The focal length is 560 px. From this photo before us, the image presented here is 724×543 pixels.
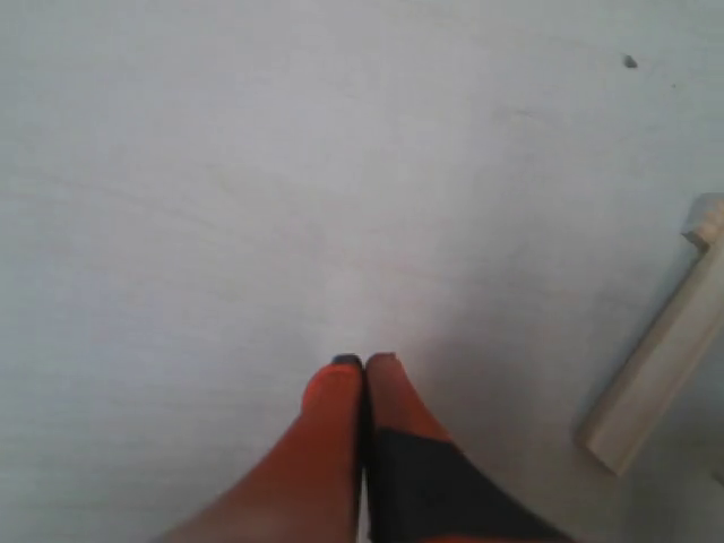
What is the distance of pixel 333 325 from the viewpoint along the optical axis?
0.511ft

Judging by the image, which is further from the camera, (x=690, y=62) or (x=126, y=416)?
(x=690, y=62)

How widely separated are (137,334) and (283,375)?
1.51 inches

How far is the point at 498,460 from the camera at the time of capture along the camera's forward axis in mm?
171

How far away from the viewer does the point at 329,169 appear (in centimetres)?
15.8

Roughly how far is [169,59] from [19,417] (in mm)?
93

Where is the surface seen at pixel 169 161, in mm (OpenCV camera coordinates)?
(-49, -22, 143)

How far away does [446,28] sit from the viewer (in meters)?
0.17

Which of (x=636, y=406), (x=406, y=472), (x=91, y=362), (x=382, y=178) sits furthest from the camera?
(x=636, y=406)

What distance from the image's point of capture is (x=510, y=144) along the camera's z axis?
0.591ft

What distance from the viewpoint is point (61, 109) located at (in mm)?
136

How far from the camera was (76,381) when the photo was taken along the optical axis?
0.436 ft

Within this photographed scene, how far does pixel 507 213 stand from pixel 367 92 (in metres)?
0.06

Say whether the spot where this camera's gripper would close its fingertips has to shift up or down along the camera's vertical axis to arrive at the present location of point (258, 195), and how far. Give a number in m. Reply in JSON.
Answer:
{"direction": "up", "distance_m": 0.046}

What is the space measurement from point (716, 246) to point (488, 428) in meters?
0.11

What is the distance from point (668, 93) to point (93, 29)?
0.624ft

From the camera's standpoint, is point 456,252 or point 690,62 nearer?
point 456,252

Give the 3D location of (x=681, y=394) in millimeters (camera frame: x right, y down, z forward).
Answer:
(112, 52, 196)

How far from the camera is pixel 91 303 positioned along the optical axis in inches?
5.32

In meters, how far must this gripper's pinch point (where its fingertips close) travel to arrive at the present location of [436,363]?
0.05

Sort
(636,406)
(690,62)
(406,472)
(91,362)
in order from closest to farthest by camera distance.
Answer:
1. (406,472)
2. (91,362)
3. (636,406)
4. (690,62)

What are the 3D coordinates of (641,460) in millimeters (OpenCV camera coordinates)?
(95, 72, 189)

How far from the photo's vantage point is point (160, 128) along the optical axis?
5.64 inches

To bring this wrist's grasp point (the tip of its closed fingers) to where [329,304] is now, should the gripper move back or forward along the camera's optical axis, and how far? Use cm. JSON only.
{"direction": "forward", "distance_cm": 3.6}

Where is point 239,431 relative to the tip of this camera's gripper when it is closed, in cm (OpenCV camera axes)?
(-3.3, 1.6, 2.5)

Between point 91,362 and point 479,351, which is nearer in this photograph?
point 91,362

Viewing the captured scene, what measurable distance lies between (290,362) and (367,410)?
5.6cm
